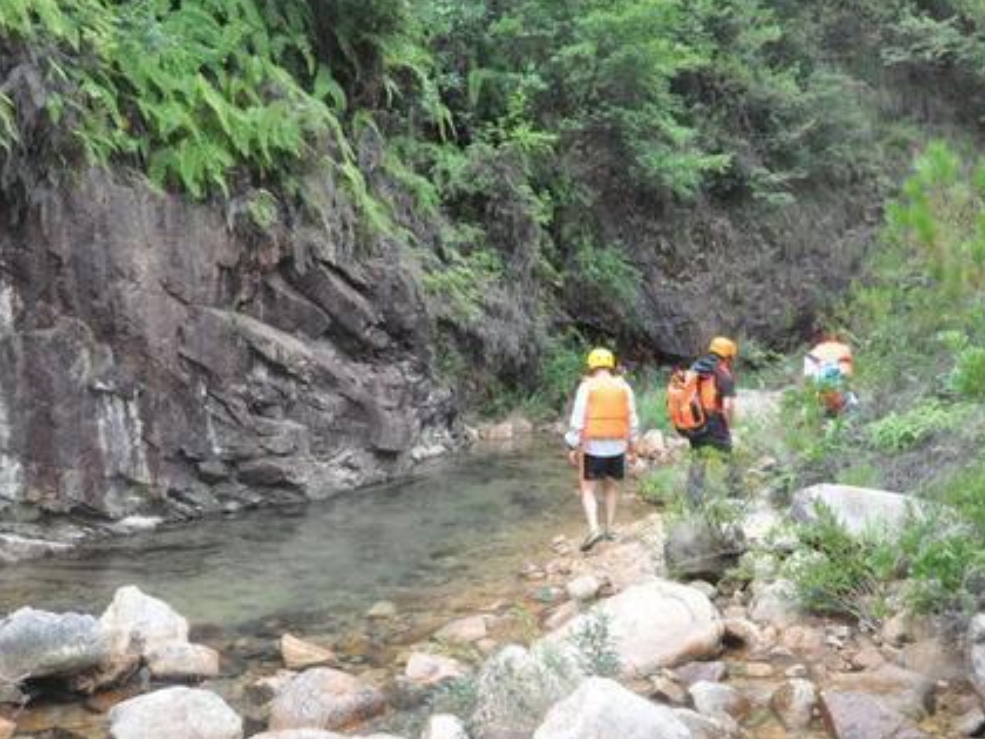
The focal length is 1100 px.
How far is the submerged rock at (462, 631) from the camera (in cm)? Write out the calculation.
Endpoints: (435, 636), (488, 625)
Physical size: about 36.7 cm
Size in the image = sqrt((488 - 435)^2 + (636 - 625)^2) = 54 px
Depth = focal length * physical size / size in the image = 1100 * 36.7 / 54 = 747.6 cm
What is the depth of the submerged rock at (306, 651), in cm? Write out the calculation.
Endpoints: (277, 643), (334, 662)
Physical size: about 38.7 cm
Size in the image = sqrt((334 - 277)^2 + (662 - 643)^2) = 60 px
Depth = focal length * physical size / size in the image = 1100 * 38.7 / 60 = 709.5 cm
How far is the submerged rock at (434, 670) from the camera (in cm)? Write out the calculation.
Endpoints: (403, 662), (464, 675)
Physical size: about 37.0 cm
Size in the image = sqrt((464 - 403)^2 + (675 - 662)^2) = 62 px
Depth = focal length * physical size / size in the image = 1100 * 37.0 / 62 = 656.5 cm
